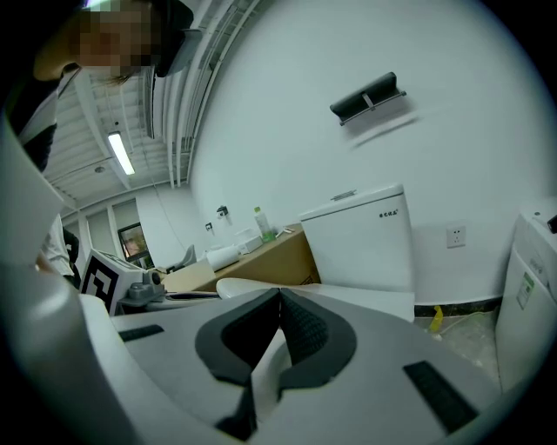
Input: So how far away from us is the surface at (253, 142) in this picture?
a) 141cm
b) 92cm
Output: b
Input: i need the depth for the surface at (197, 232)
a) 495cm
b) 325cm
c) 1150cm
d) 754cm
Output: b
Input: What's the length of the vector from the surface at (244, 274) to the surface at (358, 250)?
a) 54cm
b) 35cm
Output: b
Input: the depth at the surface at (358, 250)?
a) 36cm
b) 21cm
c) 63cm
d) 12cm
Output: a
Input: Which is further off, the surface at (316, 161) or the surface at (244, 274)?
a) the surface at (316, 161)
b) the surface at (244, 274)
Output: a
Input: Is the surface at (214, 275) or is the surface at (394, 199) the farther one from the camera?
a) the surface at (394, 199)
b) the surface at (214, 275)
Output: b
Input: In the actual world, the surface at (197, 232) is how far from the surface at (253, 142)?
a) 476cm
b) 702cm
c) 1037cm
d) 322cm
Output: d
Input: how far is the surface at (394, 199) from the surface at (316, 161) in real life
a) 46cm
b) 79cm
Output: a
